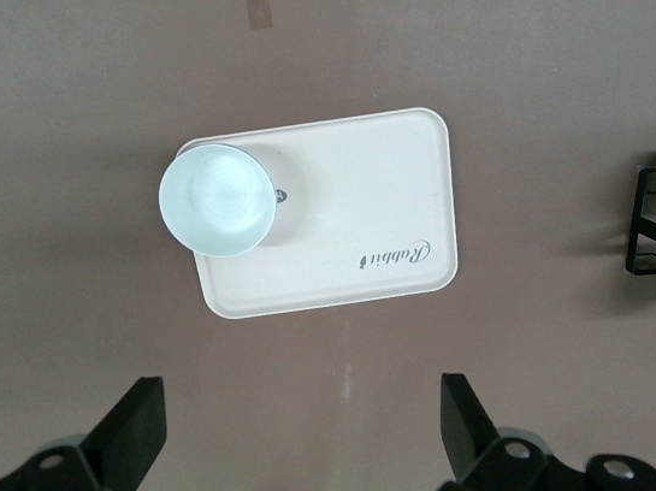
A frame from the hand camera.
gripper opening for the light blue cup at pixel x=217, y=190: 11.9 centimeters
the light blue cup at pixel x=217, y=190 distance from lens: 51.6 centimeters
